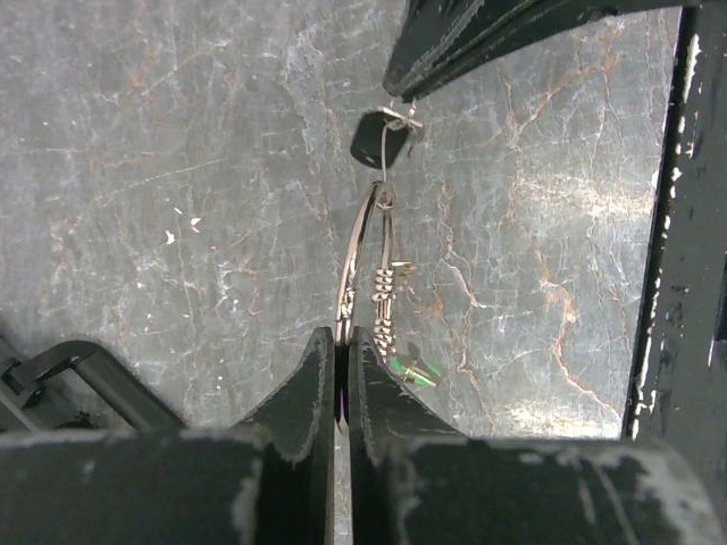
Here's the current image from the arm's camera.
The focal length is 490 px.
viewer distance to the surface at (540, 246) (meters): 0.347
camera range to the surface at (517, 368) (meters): 0.346
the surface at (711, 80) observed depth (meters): 0.333
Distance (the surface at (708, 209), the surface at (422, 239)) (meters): 0.190
